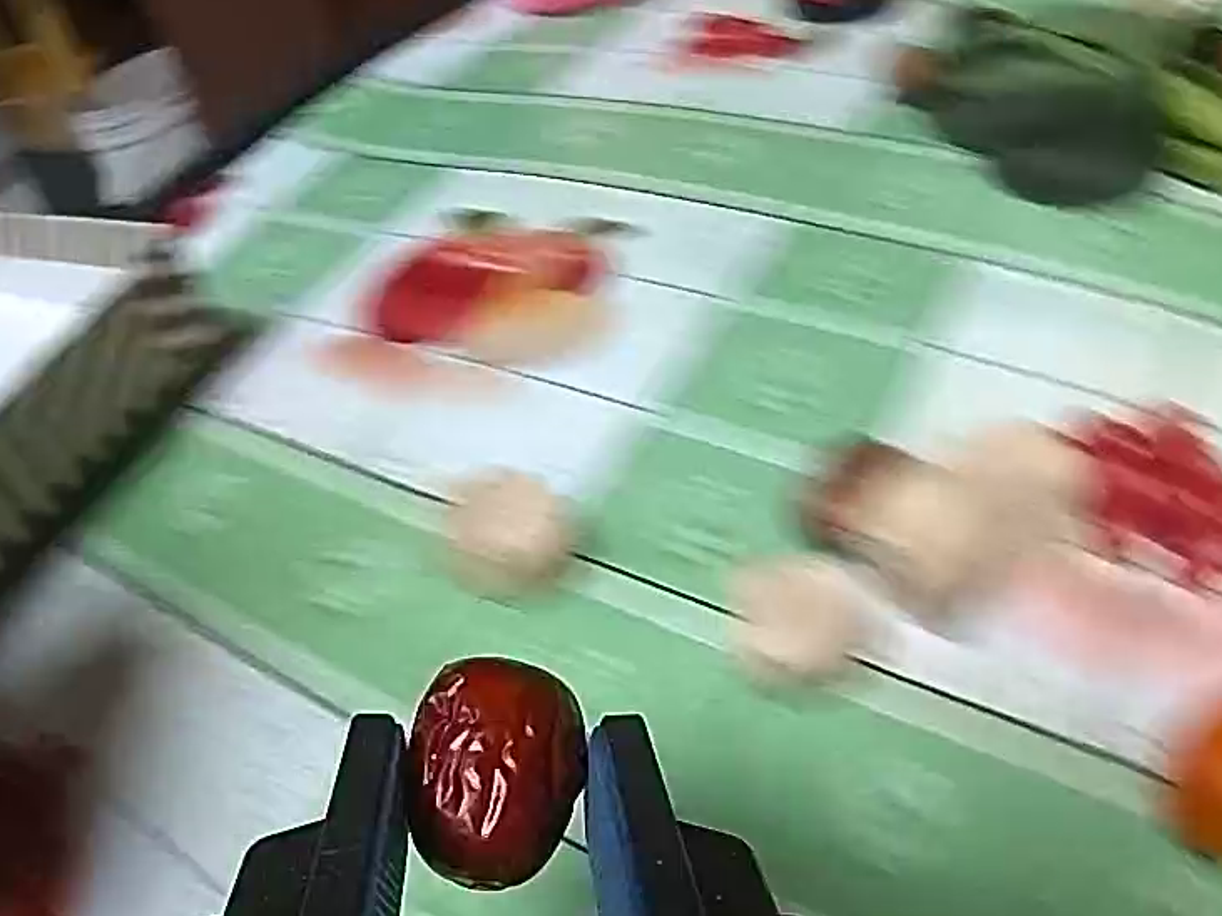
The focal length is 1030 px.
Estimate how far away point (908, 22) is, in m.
0.39
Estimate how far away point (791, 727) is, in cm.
19.1
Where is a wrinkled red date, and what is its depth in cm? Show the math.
Position in the image: (495, 774)
Edge pixels: (497, 657), (497, 890)
Size in the image = 890 − 657 = 233 px
True size ≈ 2.7 cm
Distance = focal length × true size ÷ size in the image = 1030 × 2.7 ÷ 233 = 11.9 cm
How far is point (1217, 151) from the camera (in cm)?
25.8
